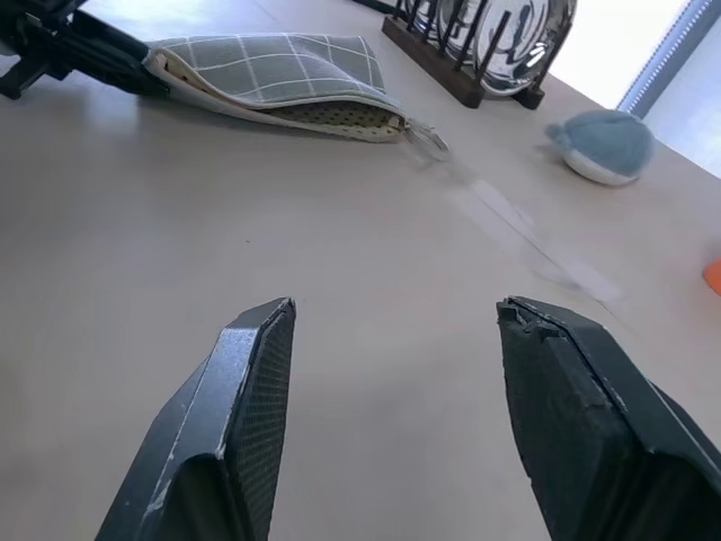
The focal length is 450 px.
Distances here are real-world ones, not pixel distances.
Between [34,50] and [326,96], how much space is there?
196 millimetres

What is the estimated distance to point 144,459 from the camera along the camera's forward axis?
59 millimetres

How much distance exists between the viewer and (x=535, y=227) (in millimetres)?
352

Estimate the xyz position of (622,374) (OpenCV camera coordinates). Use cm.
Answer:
(3.9, 1.5, 6.4)

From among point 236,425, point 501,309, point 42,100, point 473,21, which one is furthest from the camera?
point 473,21

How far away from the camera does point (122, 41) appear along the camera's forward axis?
0.294m

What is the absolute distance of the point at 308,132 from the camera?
0.355 metres

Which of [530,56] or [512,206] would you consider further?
[530,56]

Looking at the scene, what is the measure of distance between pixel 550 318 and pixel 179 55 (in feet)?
1.052

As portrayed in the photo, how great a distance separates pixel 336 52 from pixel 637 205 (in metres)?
0.327

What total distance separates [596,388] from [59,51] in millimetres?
362

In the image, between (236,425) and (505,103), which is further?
(505,103)

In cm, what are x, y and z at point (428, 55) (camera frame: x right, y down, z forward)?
(9.1, -26.8, 54.2)

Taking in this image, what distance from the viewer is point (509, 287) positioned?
0.288 meters

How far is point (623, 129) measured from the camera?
0.418m

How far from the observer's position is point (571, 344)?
0.234ft

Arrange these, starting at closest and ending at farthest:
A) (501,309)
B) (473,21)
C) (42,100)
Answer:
(501,309), (42,100), (473,21)

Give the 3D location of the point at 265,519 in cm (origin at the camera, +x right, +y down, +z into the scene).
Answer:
(-1.5, 4.0, 7.1)

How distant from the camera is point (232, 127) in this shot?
32.9cm

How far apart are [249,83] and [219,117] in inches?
1.36

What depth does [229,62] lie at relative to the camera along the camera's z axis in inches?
12.99

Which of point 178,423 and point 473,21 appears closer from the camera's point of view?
point 178,423

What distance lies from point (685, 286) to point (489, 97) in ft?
1.023
